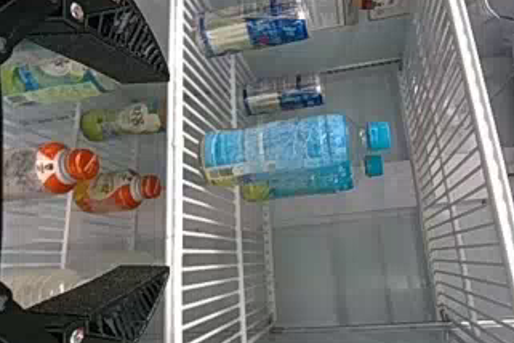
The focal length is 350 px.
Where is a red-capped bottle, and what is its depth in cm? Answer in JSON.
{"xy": [44, 169], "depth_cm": 40.3}
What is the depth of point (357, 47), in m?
0.606
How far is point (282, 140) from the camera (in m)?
0.369
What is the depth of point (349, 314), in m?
0.588
